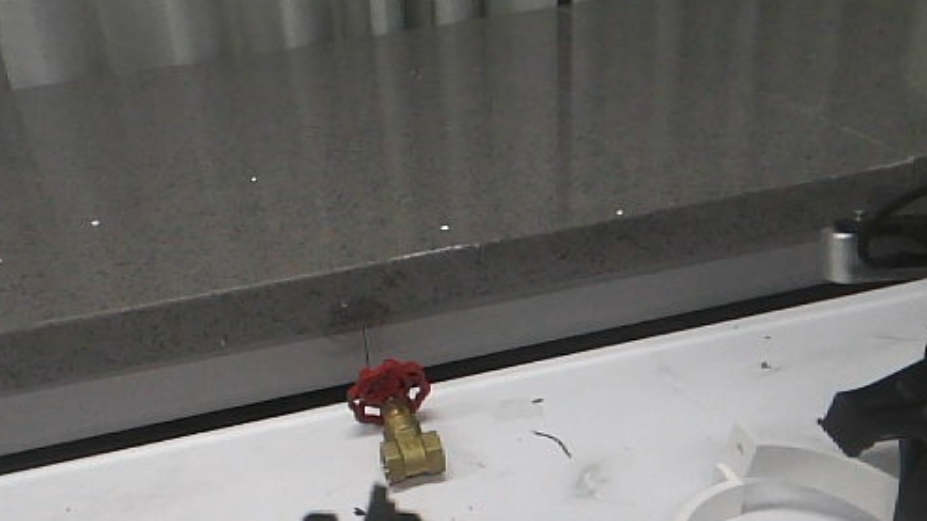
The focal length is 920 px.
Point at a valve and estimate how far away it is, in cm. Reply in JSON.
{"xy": [388, 392], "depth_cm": 55.6}
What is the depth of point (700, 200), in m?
0.587
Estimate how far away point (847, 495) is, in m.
0.458
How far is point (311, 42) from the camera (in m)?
1.115
